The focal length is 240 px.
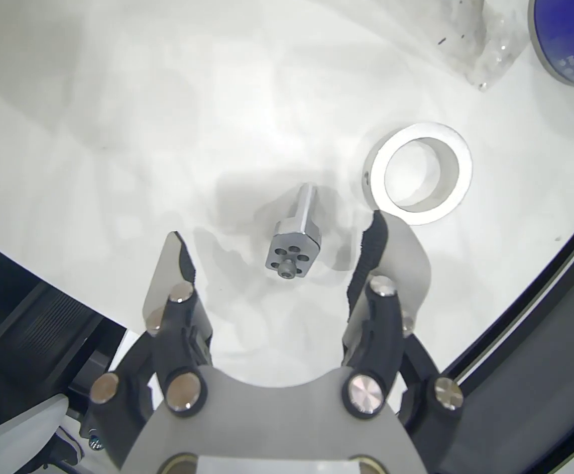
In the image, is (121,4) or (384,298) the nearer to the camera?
(384,298)

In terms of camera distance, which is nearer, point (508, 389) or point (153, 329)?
point (153, 329)

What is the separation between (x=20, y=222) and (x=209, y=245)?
0.453ft

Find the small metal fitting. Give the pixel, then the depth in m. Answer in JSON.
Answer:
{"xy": [293, 245], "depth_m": 0.115}

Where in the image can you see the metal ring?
[418,172]

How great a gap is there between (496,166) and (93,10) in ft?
0.762

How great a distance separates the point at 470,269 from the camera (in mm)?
141

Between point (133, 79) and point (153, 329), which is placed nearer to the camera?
point (153, 329)

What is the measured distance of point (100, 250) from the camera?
0.503 feet

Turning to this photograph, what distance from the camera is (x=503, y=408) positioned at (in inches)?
16.41

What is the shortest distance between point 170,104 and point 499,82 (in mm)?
172

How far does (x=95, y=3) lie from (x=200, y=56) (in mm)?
67

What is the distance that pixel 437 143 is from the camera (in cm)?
11.3

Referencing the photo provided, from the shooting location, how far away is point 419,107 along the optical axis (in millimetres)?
116

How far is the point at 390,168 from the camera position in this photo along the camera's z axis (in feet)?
0.412

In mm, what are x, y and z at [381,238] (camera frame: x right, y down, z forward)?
(38, 0, 97)

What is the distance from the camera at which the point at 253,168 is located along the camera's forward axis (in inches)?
5.14

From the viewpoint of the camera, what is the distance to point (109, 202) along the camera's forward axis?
0.468 ft

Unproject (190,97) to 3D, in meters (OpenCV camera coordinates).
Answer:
(-0.052, -0.074, 0.121)
